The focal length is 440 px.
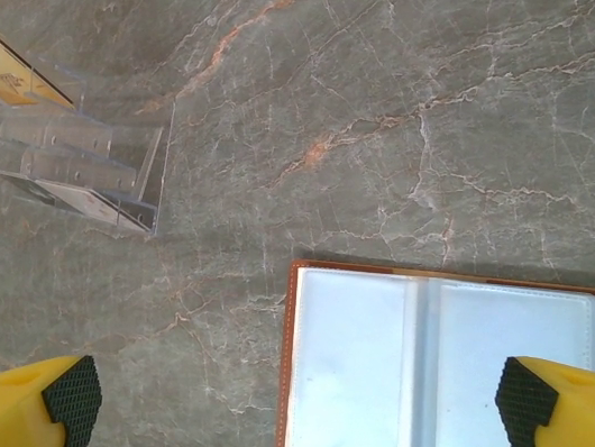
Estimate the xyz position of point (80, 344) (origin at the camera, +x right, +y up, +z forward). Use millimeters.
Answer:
(-189, -105, 381)

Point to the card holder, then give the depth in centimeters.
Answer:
(427, 363), 19.0 centimeters

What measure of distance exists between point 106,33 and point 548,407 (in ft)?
1.411

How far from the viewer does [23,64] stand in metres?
0.241

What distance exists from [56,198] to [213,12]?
0.664 ft

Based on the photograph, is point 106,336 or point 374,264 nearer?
point 374,264

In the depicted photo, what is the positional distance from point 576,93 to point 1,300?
0.564m

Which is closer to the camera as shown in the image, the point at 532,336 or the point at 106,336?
the point at 532,336

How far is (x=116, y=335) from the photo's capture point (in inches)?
13.73

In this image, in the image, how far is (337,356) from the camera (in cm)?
21.5

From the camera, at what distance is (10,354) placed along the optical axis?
0.467 m

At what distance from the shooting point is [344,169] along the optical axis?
230mm

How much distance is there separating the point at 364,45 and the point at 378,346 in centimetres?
15.1

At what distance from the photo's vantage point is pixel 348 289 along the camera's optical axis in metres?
0.213

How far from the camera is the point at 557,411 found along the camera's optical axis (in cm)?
7.5

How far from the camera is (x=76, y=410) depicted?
0.284ft

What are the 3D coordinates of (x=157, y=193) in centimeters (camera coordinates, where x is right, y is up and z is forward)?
(-10.4, 2.2, 32.5)

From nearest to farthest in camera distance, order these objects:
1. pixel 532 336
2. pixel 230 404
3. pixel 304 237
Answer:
pixel 532 336 < pixel 304 237 < pixel 230 404
